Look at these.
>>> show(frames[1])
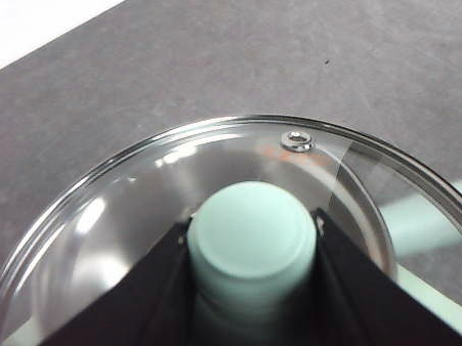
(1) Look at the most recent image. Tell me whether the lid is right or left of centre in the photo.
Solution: right
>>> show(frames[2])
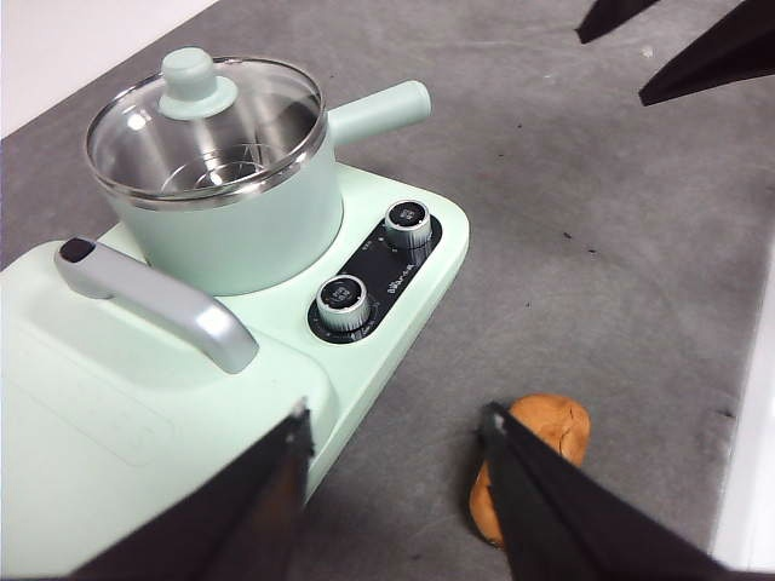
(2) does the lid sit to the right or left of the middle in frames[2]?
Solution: left
